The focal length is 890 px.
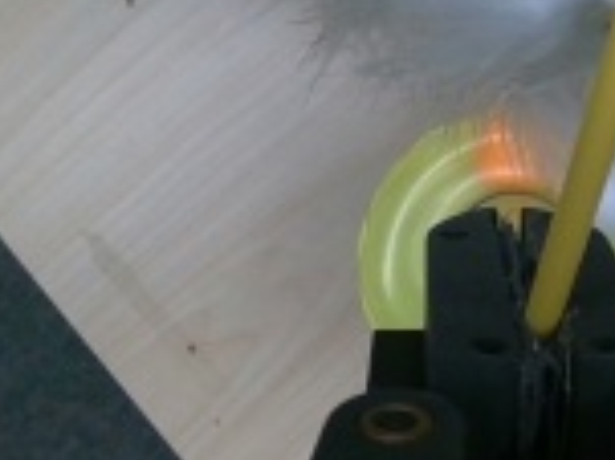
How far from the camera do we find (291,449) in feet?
1.208

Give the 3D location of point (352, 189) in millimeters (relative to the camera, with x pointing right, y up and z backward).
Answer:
(19, 17, -359)

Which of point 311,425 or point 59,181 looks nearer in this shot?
point 311,425

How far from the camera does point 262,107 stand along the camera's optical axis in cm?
36.8

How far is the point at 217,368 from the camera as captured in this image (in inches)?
14.77

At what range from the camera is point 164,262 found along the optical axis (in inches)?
14.96

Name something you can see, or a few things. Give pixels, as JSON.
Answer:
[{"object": "thin yellow wand", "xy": [612, 99]}]

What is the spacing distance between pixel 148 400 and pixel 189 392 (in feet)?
0.060

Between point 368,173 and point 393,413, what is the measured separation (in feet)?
0.929

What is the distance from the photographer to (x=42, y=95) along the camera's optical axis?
0.392 meters

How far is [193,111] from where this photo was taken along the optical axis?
1.232ft

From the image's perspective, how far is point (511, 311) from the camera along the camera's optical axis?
3.91 inches

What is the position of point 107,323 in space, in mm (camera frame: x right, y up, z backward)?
(-82, -39, -387)

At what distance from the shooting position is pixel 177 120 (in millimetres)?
377

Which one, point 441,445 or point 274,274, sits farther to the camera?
point 274,274

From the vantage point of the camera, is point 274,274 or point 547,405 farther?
point 274,274

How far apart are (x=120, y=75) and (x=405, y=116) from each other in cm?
12.1

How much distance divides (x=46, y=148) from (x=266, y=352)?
12.7cm
